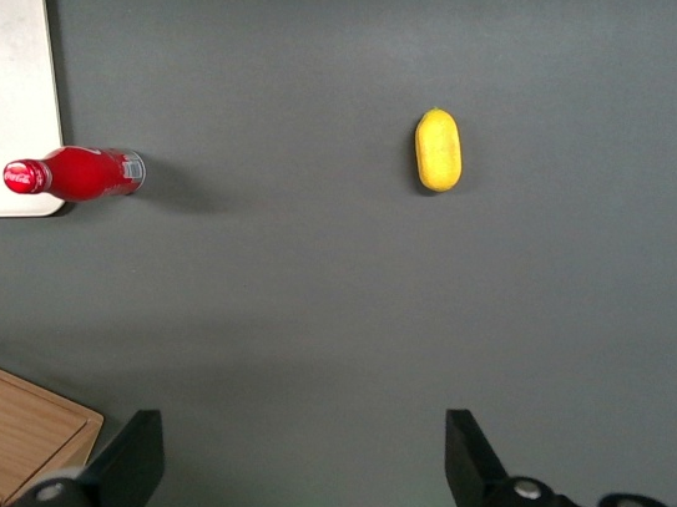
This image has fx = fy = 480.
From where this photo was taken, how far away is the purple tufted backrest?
No purple tufted backrest in this image.
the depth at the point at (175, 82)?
53.0 cm.
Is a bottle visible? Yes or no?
Yes.
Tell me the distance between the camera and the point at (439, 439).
61.1 cm.
